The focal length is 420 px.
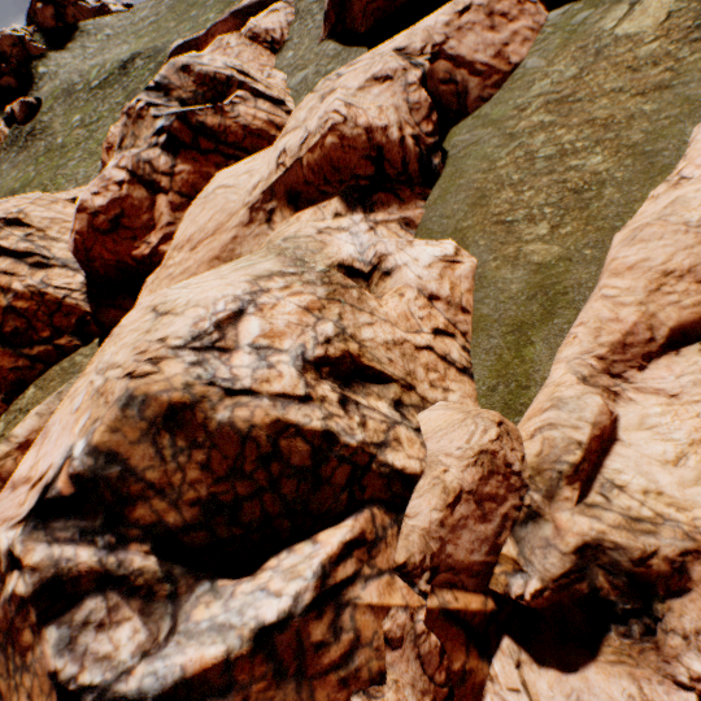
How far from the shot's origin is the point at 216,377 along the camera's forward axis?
7718mm

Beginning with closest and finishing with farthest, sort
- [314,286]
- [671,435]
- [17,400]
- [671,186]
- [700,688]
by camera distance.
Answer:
1. [700,688]
2. [671,435]
3. [314,286]
4. [671,186]
5. [17,400]

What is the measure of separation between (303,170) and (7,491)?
13.8m

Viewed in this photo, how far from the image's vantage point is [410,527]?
24.1 ft

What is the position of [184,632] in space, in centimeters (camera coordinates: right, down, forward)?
(-254, 434, 611)

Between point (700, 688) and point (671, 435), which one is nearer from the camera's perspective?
point (700, 688)

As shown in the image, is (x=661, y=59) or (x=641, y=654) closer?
(x=641, y=654)

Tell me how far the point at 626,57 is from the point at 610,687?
19290 mm

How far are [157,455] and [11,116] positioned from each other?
70220mm

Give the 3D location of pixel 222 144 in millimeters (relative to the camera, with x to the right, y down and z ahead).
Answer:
(-7029, -11222, 23693)

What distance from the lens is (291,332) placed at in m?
8.85

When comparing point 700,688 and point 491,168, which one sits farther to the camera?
point 491,168

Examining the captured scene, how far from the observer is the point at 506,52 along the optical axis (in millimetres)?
18666

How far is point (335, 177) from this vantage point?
53.4ft

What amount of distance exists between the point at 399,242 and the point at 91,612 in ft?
41.0

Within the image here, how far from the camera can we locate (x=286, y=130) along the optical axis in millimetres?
20068

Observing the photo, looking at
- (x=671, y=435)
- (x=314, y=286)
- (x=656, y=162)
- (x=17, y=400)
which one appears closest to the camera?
(x=671, y=435)

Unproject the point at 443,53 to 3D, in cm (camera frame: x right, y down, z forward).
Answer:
(392, -1242, 1836)

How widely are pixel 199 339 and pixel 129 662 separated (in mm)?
5382

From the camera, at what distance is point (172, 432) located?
23.9 ft

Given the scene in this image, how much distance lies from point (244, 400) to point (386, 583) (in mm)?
4052

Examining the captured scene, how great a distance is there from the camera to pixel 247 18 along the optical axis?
38461 millimetres

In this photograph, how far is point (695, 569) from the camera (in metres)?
6.25
